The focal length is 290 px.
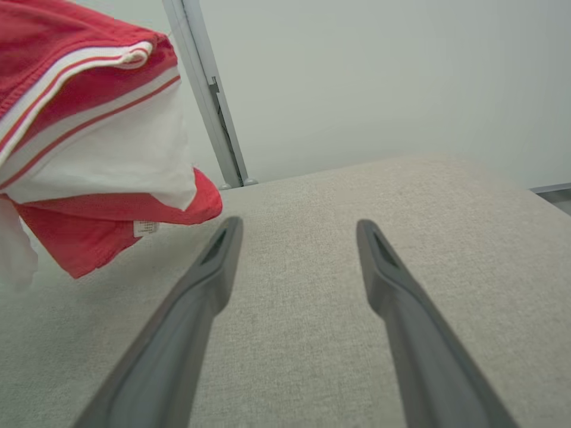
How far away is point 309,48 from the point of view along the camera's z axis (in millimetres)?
611

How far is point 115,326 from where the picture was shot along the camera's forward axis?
0.872 ft

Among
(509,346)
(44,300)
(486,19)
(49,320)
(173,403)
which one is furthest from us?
(486,19)

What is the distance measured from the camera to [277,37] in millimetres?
602

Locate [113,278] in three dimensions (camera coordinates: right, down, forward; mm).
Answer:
(-185, 70, 324)

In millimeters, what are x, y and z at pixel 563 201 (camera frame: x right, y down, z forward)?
(774, -35, 745)

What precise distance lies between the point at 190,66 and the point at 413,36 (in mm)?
483

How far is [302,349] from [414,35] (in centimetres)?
66.2

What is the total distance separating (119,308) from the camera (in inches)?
11.19

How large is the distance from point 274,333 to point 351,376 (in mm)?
67

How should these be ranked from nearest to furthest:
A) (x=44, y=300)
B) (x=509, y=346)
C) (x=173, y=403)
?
(x=173, y=403)
(x=509, y=346)
(x=44, y=300)

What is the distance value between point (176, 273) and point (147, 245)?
0.086 metres

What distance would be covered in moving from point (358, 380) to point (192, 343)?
0.536 ft

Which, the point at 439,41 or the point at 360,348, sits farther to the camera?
the point at 439,41

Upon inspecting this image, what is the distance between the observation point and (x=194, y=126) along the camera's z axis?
0.705m

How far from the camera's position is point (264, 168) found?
76.4 centimetres

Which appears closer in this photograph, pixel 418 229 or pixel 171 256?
pixel 418 229

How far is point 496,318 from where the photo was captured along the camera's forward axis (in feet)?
0.673

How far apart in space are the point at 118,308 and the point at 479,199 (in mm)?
405

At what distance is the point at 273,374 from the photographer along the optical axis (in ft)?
0.676

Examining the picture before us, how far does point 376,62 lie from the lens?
0.621m

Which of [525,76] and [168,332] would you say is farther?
[525,76]

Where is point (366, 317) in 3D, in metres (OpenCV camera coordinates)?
(0.064, 0.081, 0.227)
